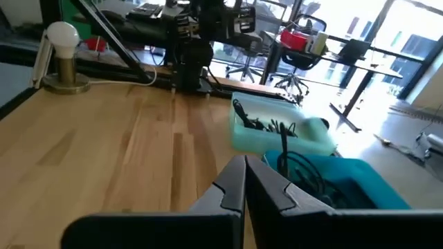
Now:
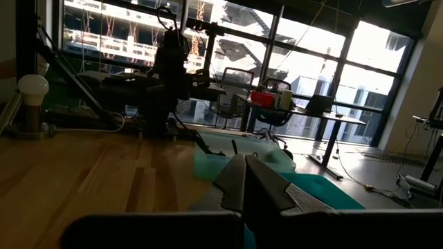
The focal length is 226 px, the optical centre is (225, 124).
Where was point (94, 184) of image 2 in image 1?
[137, 153]
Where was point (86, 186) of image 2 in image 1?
[130, 155]
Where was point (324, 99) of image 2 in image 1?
[361, 45]
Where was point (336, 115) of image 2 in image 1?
[372, 64]
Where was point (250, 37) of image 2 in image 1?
out of view
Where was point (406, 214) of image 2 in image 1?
on the gripper
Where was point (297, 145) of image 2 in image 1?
[319, 91]
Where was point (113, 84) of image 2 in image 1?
[138, 21]
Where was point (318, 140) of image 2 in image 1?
[342, 86]
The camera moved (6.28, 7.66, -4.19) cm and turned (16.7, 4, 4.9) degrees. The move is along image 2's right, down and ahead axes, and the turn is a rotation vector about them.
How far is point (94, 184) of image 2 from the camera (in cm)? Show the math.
Match in image 1: (137, 153)
Lens distortion: small
Without the rotation = (137, 153) rotated by (-16.7, -4, -4.9) degrees = (115, 236)
Parallax in y = 236 - 184 = 52 px
Pixels from centre = 236 - 124 = 112 px
Depth = (focal length * move down - pixels from centre * move ahead) / parallax = (226 * 7.66 - 112 * (-4.19)) / 52 = (1731.16 - (-469.28)) / 52 = 2200.44 / 52 = 42.3 cm
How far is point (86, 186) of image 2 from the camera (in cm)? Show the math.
Match in image 1: (130, 155)
Lens distortion: small
Without the rotation = (130, 155) rotated by (-16.7, -4, -4.9) degrees = (107, 240)
Parallax in y = 240 - 186 = 54 px
Pixels from centre = 240 - 124 = 116 px
Depth = (focal length * move down - pixels from centre * move ahead) / parallax = (226 * 7.66 - 116 * (-4.19)) / 54 = (1731.16 - (-486.04)) / 54 = 2217.2 / 54 = 41.1 cm
